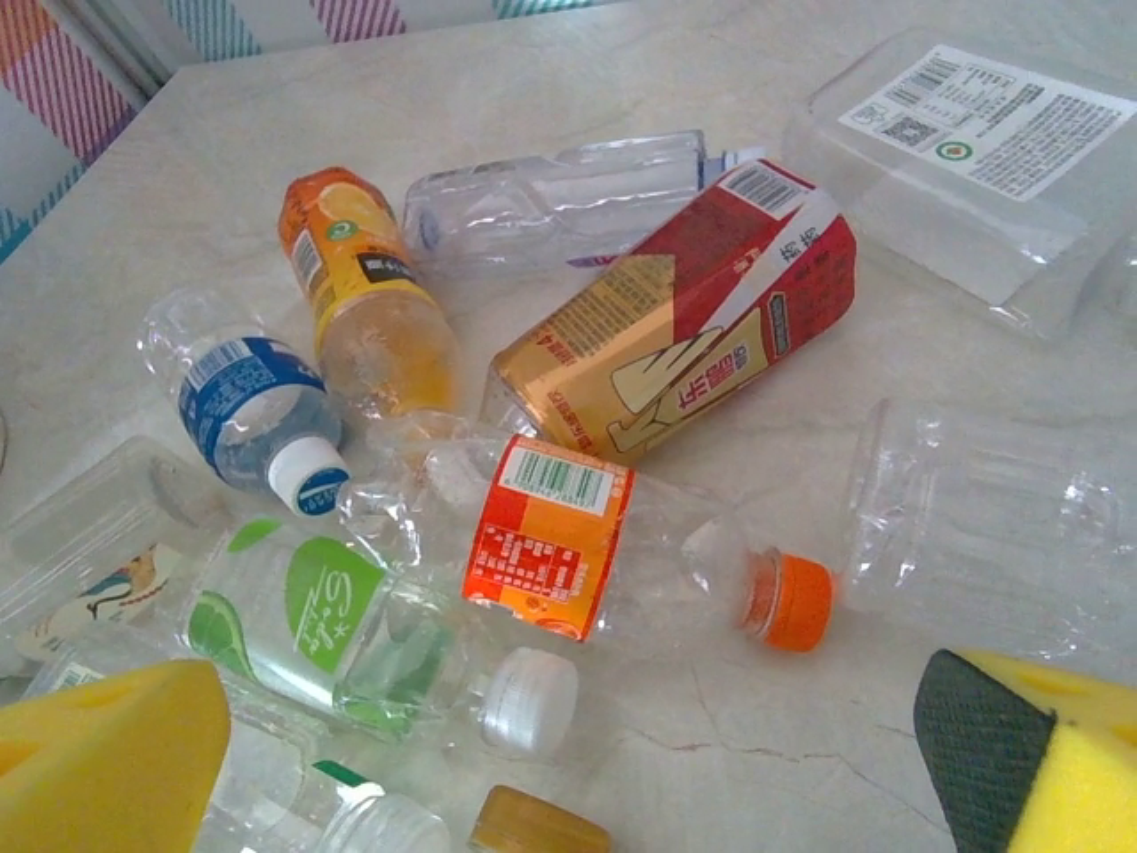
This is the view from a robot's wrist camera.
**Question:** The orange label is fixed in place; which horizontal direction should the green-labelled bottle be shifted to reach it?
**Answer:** right

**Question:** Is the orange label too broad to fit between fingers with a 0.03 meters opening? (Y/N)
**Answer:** Y.

